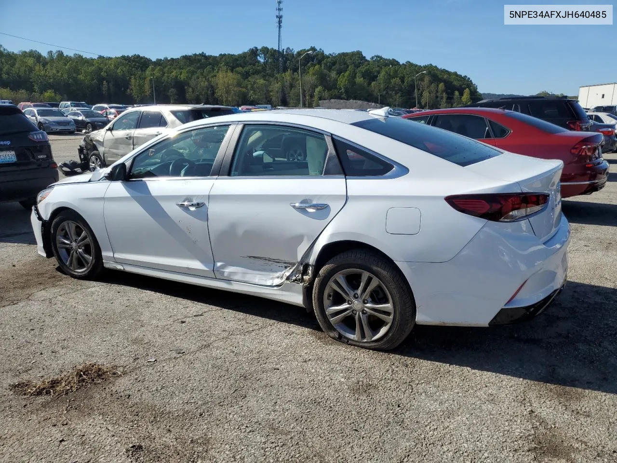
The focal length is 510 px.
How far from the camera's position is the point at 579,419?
2658 mm

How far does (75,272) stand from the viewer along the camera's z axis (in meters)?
5.06

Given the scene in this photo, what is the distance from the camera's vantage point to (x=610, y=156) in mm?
17281

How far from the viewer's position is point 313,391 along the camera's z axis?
300 centimetres

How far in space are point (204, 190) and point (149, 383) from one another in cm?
154

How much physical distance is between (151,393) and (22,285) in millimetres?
2788

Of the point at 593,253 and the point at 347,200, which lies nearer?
the point at 347,200

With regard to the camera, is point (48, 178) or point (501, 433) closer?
point (501, 433)

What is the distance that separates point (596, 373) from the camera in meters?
3.08

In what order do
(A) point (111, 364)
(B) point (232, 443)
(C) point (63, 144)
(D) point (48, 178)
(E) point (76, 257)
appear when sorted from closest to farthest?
1. (B) point (232, 443)
2. (A) point (111, 364)
3. (E) point (76, 257)
4. (D) point (48, 178)
5. (C) point (63, 144)

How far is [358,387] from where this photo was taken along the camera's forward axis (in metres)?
3.04

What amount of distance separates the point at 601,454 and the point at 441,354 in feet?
3.84

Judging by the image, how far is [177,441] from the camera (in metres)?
2.59

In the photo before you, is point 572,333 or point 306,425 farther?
point 572,333

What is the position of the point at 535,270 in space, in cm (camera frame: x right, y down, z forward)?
(135, 23, 304)

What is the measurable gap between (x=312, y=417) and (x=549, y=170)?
7.27 feet

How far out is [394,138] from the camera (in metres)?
3.56

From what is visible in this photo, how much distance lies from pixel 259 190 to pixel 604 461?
2.59 metres

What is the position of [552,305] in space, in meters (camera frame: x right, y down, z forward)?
(1.96, 0.59, 4.12)

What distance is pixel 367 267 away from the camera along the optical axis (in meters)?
3.30

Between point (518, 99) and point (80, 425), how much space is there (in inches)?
436

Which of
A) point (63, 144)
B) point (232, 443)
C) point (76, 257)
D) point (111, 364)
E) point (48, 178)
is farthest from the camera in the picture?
point (63, 144)

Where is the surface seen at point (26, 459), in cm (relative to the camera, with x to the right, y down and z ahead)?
(-135, 110, 246)
